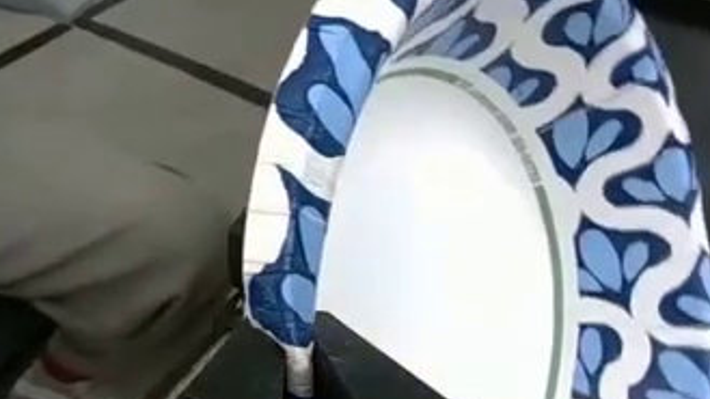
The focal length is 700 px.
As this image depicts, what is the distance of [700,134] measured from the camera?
494 mm

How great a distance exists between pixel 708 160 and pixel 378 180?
1.262ft

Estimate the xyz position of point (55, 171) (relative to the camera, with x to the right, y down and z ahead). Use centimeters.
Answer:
(-29.9, -2.9, 66.9)

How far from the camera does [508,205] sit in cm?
18.4

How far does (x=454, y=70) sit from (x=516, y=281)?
5.6cm

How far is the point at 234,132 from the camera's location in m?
1.837

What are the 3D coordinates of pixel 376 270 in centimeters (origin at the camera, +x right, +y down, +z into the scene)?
(0.4, 1.5, 15.1)

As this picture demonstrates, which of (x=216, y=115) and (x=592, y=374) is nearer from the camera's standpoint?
(x=592, y=374)

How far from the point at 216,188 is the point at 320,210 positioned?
160.1 cm

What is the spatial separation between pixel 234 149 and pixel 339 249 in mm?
1673

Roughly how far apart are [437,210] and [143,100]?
1896 mm

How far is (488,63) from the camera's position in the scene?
0.171 meters

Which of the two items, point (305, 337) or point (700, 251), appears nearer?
point (305, 337)

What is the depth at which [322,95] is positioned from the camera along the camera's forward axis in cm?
10.4

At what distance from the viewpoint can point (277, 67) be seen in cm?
208.0

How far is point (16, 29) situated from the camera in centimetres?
222.2

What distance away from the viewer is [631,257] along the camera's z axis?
0.192 metres

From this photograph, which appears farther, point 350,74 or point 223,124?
point 223,124

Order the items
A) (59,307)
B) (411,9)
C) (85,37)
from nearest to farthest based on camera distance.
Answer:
1. (411,9)
2. (59,307)
3. (85,37)

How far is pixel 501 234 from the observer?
181 millimetres

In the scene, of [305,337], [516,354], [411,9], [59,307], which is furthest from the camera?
[59,307]

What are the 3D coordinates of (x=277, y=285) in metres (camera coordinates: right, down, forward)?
(-0.011, 0.012, 0.096)

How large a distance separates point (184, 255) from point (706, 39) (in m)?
0.476
